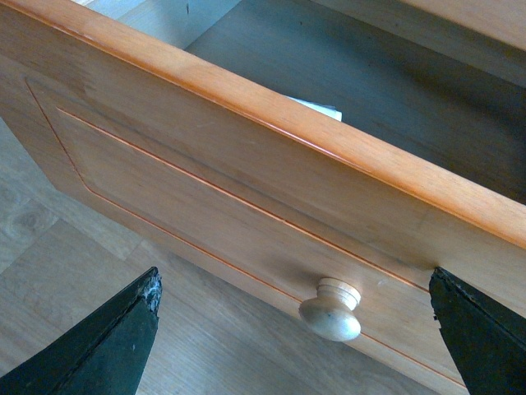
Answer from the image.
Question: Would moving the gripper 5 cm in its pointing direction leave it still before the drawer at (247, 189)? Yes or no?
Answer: no

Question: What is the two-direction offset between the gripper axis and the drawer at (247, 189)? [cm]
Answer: 1.3 to the left; 1.9 up

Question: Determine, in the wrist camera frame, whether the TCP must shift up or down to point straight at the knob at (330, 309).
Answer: down

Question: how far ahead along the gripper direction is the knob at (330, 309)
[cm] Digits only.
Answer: 0.5

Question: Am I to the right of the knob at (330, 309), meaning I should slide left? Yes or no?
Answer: no

